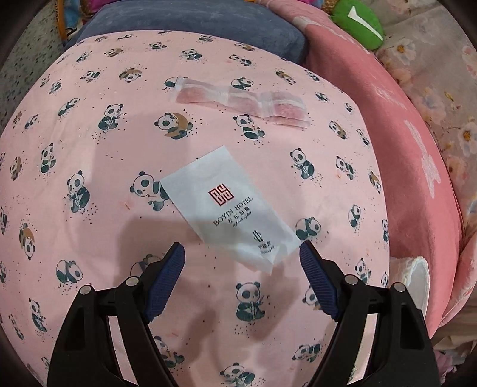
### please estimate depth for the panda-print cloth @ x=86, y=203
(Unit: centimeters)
11.3cm

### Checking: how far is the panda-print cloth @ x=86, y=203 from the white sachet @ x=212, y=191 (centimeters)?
11.3cm

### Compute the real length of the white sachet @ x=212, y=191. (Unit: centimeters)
11.2cm

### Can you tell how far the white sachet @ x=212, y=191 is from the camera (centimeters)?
15.0cm

